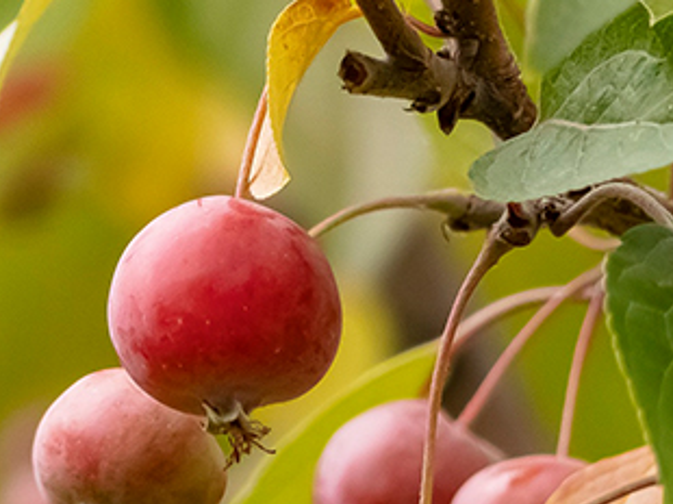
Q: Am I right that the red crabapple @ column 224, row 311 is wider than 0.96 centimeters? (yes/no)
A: yes
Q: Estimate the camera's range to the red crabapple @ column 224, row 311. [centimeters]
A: 23.0 centimeters
